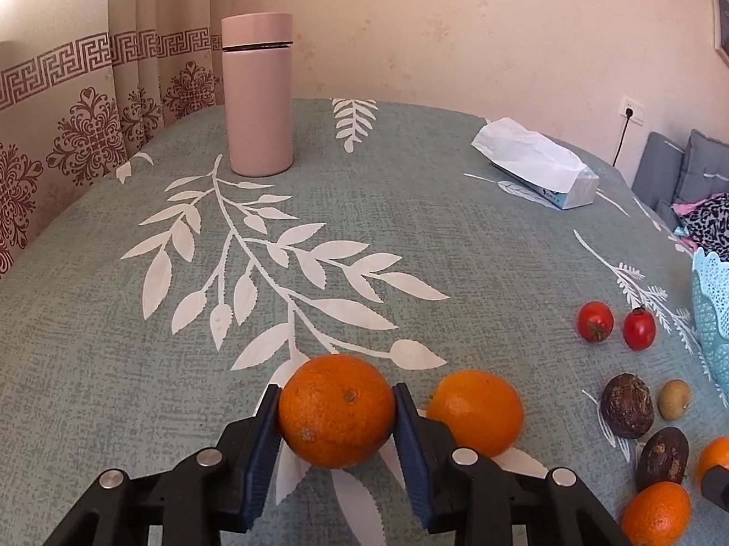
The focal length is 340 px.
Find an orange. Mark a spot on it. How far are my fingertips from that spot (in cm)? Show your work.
Where the fingertips would meet: pixel (336, 395), depth ≈ 13.1 cm
Orange: pixel (337, 410), depth ≈ 9.7 cm
Ahead = object depth − fingertip depth = 9.7 − 13.1 = -3.4 cm
Right of the fingertips ≈ 0.0 cm
Down from the fingertips ≈ -0.4 cm
Total distance = √(ahead² + right² + down²) = √((-3.4)² + 0.0² + (-0.4)²) = 3.4 cm
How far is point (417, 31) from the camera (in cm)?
74.6
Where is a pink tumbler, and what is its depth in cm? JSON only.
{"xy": [258, 96], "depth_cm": 24.9}
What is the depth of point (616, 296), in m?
0.21
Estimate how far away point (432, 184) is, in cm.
30.1
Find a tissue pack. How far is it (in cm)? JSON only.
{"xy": [537, 163], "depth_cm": 28.9}
